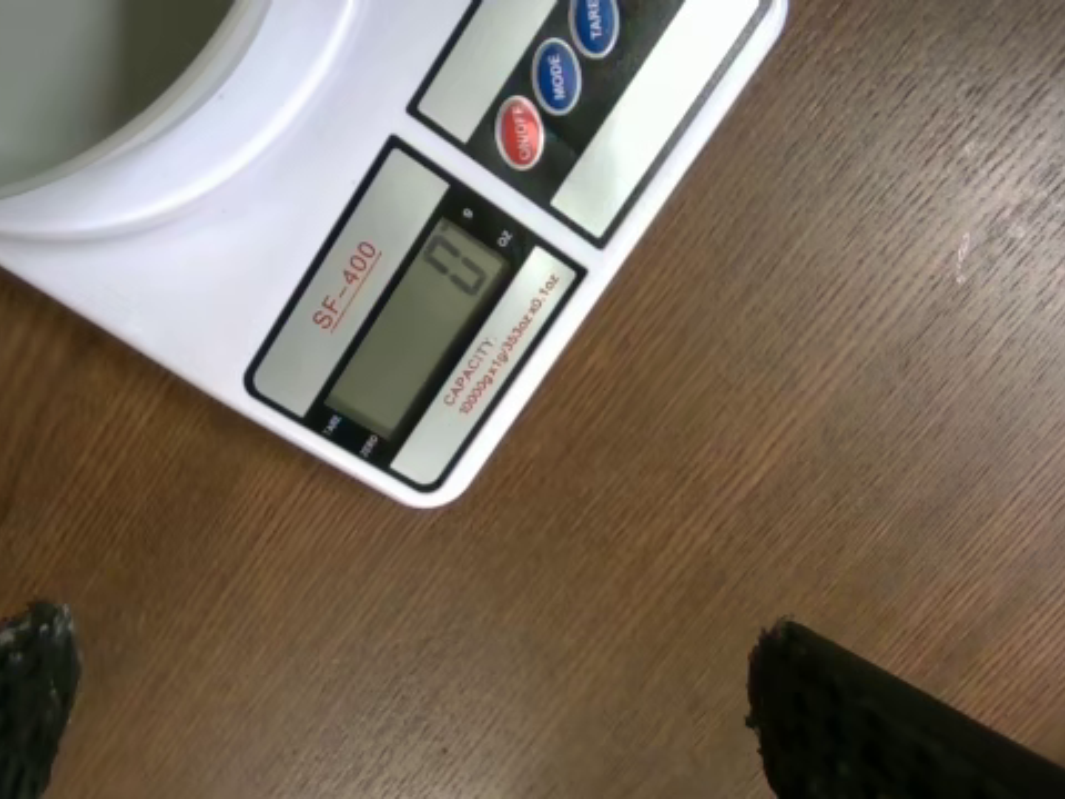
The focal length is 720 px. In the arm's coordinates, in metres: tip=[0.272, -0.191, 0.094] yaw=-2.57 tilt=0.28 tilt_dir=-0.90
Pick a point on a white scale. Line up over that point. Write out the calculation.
White scale: pixel (353, 245)
Going straight down, the gripper lands at: (434, 474)
Gap right in the image ≈ -0.019 m
Gap up in the image ≈ 0.056 m
Image right, in the arm's axes = (cos(yaw), sin(yaw)) = (cos(-2.57), sin(-2.57)) = (-0.841, -0.541)
Image up, in the arm's axes = (-sin(yaw), cos(yaw)) = (0.541, -0.841)
Move = gap right × image right + gap up × image up = -0.019 × (-0.841, -0.541) + 0.056 × (0.541, -0.841) = (0.046, -0.037) m
Target = tip + move = (0.272, -0.191) + (0.046, -0.037) = (0.318, -0.228) m
Length of the move = √(0.046² + (-0.037)²) = 0.059 m
Lined up already (within 0.02 m)? 0.059 ≥ 0.02, so no
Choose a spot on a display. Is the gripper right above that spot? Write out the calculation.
Display: pixel (442, 291)
Going straight down, the gripper lands at: (434, 474)
Gap right in the image ≈ 0.002 m
Gap up in the image ≈ 0.045 m
Image right, in the arm's axes = (cos(yaw), sin(yaw)) = (cos(-2.57), sin(-2.57)) = (-0.841, -0.541)
Image up, in the arm's axes = (-sin(yaw), cos(yaw)) = (0.541, -0.841)
Move = gap right × image right + gap up × image up = 0.002 × (-0.841, -0.541) + 0.045 × (0.541, -0.841) = (0.023, -0.039) m
Target = tip + move = (0.272, -0.191) + (0.023, -0.039) = (0.295, -0.230) m
Length of the move = √(0.023² + (-0.039)²) = 0.045 m
Lined up (within 0.02 m)? 0.045 ≥ 0.02, so no
